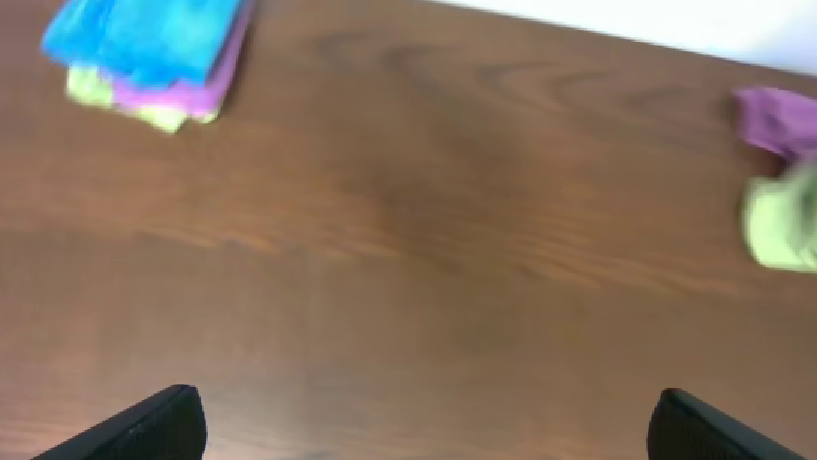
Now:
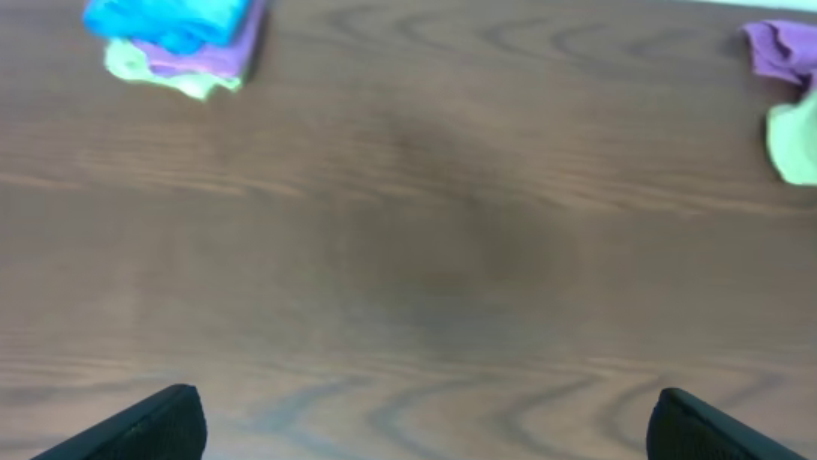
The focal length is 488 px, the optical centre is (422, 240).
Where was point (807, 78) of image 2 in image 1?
[792, 154]
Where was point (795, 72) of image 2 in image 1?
[783, 147]
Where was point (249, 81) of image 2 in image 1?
[224, 115]
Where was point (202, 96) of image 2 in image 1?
[173, 132]
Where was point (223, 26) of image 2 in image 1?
[199, 64]
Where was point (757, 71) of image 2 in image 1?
[747, 140]
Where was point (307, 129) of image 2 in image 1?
[285, 175]
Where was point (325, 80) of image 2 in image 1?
[308, 118]
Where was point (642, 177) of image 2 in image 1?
[622, 248]
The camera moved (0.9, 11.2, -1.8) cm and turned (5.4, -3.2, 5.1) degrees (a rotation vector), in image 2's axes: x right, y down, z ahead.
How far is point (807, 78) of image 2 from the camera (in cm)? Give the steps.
Same point in image 1: (792, 154)
Lens distortion: small
With the camera's turn undone = (792, 154) rotated by (-5.4, 3.2, -5.1) degrees = (823, 163)
Disparity in y = 163 - 78 = 85 px
Pixels from centre = 163 - 240 = -77 px
Depth = (focal length * move down - pixels from centre * move ahead) / disparity = (488 * 11.2 - (-77) * (-1.8)) / 85 = (5465.6 - 138.6) / 85 = 5327 / 85 = 62.7 cm
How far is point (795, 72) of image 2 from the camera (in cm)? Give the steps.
Same point in image 1: (783, 147)
Lens distortion: small
With the camera's turn undone = (783, 147) rotated by (-5.4, 3.2, -5.1) degrees = (812, 157)
Disparity in y = 157 - 72 = 85 px
Pixels from centre = 157 - 240 = -83 px
Depth = (focal length * move down - pixels from centre * move ahead) / disparity = (488 * 11.2 - (-83) * (-1.8)) / 85 = (5465.6 - 149.4) / 85 = 5316.2 / 85 = 62.5 cm
